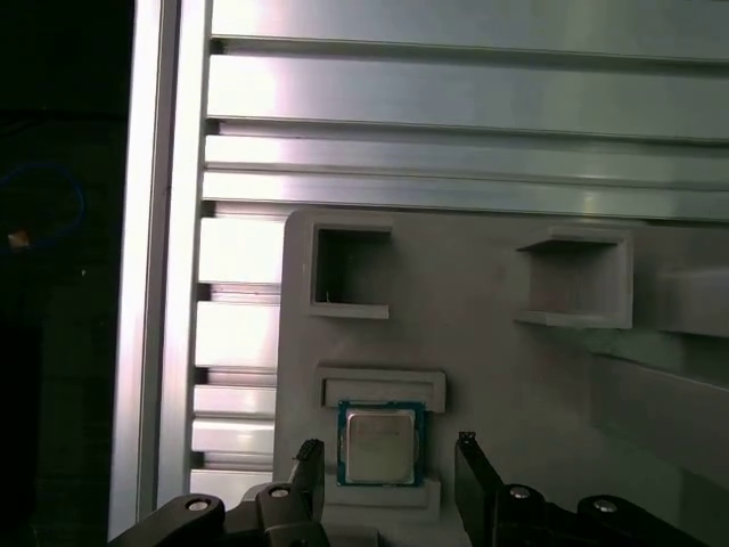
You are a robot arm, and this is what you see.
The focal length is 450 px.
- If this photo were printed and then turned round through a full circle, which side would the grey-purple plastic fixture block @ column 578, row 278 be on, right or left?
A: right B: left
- A
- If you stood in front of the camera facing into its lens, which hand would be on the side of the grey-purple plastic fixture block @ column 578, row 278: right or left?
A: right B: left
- B
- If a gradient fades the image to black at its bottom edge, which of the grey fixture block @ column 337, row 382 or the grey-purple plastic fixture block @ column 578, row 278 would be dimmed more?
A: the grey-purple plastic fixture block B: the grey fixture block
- B
